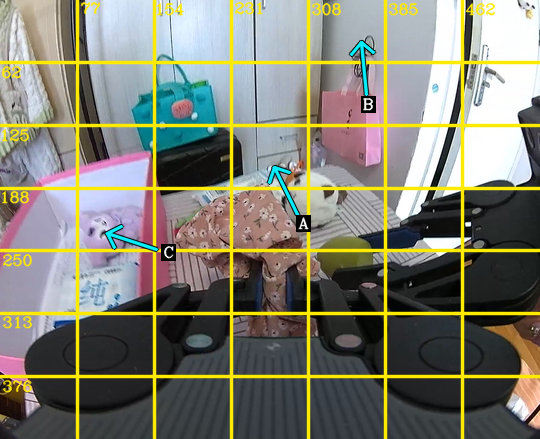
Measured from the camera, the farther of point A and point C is point A.
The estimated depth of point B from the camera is 29.9 in.
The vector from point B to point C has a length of 40.1 in.
